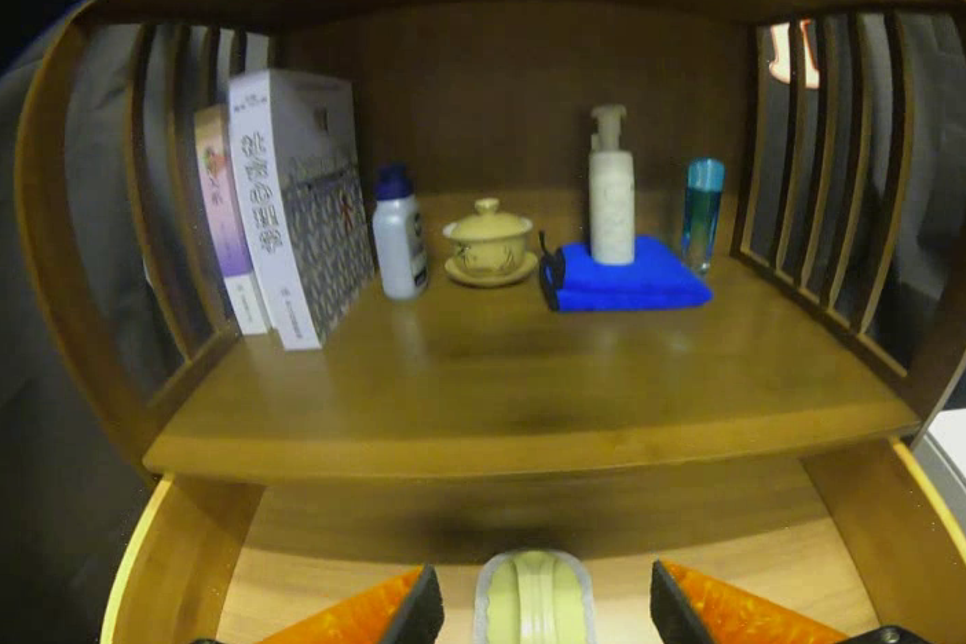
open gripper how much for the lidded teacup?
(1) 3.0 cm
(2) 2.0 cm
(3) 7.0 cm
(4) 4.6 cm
3
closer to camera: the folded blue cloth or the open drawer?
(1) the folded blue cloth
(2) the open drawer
2
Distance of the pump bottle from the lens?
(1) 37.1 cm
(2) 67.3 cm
1
